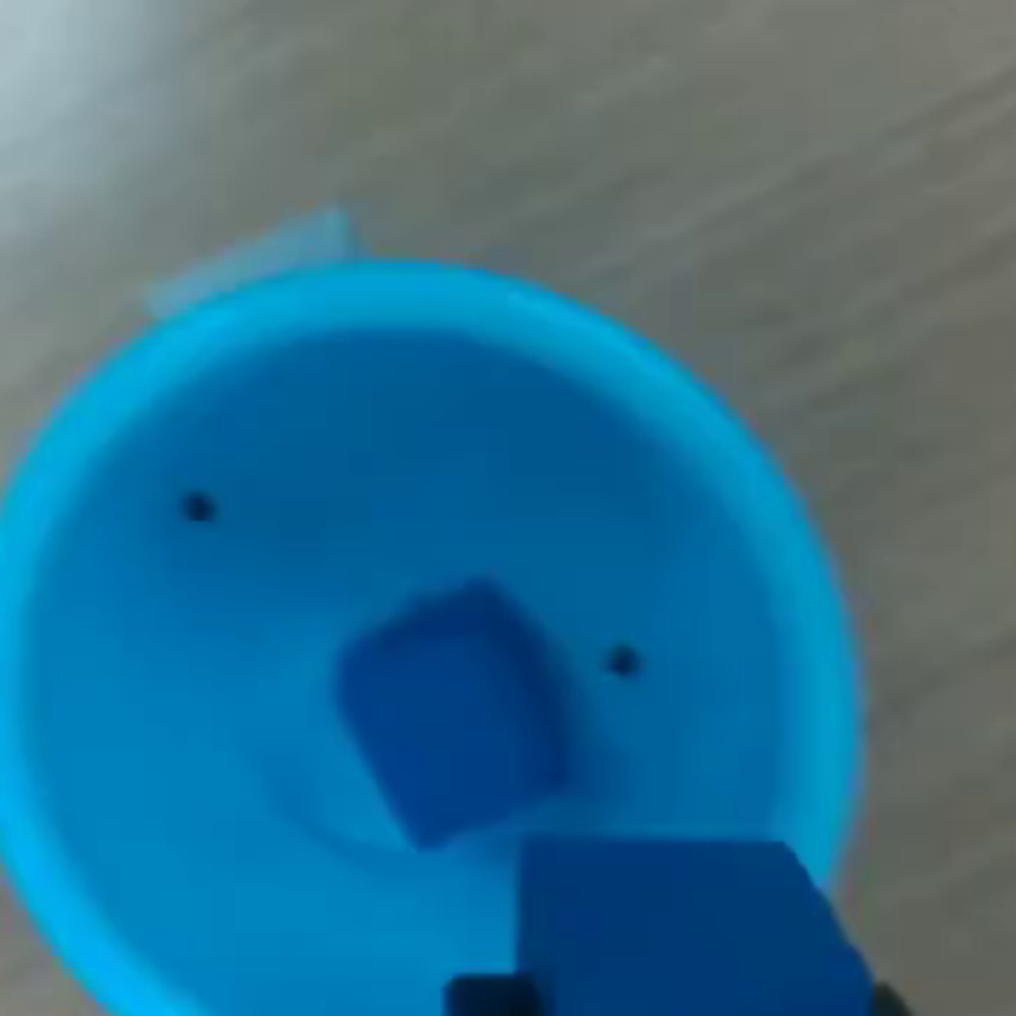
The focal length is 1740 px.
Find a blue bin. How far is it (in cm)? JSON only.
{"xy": [342, 445], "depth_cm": 26.0}
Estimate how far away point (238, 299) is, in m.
0.191
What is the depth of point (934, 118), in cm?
25.2
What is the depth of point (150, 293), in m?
0.264
